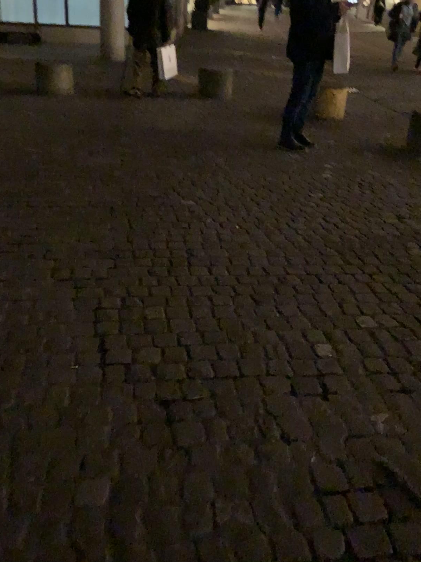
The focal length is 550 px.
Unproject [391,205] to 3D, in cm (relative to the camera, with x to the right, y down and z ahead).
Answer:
(130, -54, 398)

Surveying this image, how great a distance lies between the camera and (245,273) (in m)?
2.83

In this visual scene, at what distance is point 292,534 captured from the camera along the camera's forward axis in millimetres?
1468

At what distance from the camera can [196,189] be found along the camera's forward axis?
4.03 metres

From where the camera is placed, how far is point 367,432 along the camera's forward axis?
1.83m

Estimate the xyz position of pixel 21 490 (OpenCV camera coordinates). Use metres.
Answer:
(-0.52, 0.57, 1.53)

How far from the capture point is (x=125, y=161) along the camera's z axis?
4.60 m

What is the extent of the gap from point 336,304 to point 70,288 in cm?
124

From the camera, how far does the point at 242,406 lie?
1.91 metres

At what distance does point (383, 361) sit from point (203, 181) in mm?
2380

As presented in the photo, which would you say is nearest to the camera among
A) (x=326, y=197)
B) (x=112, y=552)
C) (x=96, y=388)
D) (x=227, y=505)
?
(x=112, y=552)

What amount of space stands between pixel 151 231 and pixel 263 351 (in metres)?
1.31

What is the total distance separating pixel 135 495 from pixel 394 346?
128 cm

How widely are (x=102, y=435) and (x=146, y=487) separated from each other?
0.25 metres

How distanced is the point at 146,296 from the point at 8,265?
76cm

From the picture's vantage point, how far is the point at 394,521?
153 cm

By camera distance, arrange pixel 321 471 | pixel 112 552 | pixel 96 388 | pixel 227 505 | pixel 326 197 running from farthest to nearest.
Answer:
pixel 326 197 → pixel 96 388 → pixel 321 471 → pixel 227 505 → pixel 112 552

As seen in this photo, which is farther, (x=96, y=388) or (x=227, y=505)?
(x=96, y=388)

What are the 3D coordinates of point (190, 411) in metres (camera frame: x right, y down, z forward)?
(-0.07, 0.43, 1.87)

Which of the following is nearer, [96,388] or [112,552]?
[112,552]

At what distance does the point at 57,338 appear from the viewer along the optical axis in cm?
220

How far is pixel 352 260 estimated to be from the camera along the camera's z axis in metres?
3.07
